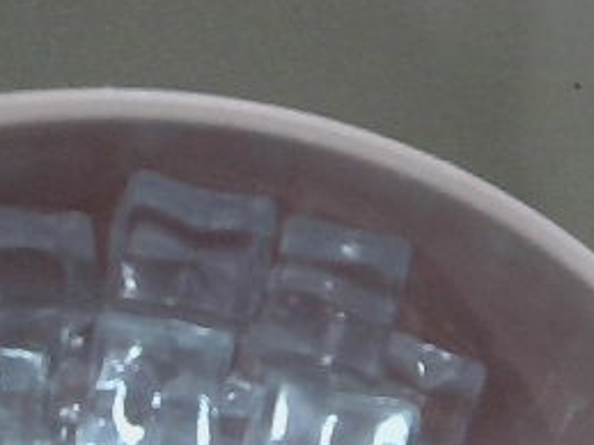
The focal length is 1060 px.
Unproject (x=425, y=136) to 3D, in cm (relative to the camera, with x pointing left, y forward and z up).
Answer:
(-2.8, 23.3, 1.9)

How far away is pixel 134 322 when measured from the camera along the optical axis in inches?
6.38

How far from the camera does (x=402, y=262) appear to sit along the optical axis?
0.165 meters

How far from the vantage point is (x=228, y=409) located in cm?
16.7

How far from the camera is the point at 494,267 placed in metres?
0.150

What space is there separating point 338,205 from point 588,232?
0.111m

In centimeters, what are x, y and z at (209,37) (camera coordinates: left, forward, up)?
(1.8, 21.9, 3.9)

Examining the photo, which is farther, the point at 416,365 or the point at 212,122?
the point at 416,365

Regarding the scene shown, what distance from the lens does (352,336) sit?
17.0 cm

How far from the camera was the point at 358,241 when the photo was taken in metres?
0.163

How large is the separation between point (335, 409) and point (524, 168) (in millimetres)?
94

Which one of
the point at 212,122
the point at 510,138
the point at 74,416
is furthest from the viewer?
the point at 510,138

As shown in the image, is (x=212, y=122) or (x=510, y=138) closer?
(x=212, y=122)

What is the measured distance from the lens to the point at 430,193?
0.134m

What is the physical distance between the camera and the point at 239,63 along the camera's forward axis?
8.72 inches

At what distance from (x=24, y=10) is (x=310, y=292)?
89 mm

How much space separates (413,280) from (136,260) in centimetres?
4.3

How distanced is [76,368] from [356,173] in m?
0.061

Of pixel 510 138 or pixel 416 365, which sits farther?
pixel 510 138

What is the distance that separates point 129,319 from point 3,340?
0.077ft

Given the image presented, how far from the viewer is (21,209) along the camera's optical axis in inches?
6.55

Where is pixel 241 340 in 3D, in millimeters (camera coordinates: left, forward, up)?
(9, 168, -19)

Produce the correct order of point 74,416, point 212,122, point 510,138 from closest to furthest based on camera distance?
point 212,122 < point 74,416 < point 510,138
